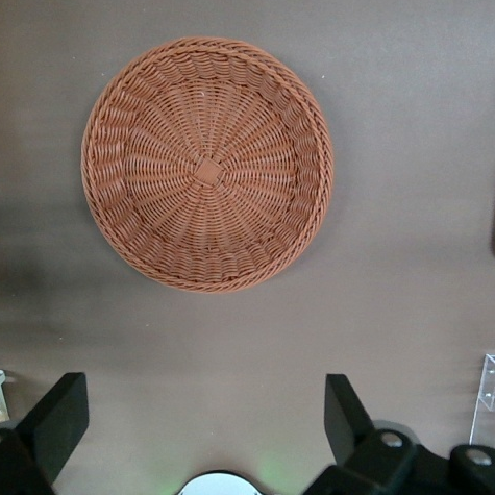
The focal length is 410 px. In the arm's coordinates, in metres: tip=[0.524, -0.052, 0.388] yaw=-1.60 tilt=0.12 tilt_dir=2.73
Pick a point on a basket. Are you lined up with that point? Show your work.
Basket: at (206, 163)
Going straight down, the gripper lands at: (241, 211)
Offset right in the picture: about -0.042 m
Offset up in the picture: about 0.062 m
Picture right, in the arm's axes = (cos(yaw), sin(yaw)) = (cos(-1.60), sin(-1.60)) = (-0.029, -1.000)
Picture up, in the arm's axes = (-sin(yaw), cos(yaw)) = (1.000, -0.029)
Move = offset right * picture right + offset up * picture up = -0.042 * (-0.029, -1.000) + 0.062 * (1.000, -0.029) = (0.063, 0.040) m
Target = tip + move = (0.524, -0.052) + (0.063, 0.040) = (0.587, -0.012) m
Length of the move = sqrt(0.063^2 + 0.040^2) = 0.075 m
Lined up (within 0.02 m)? 0.075 >= 0.02, so no
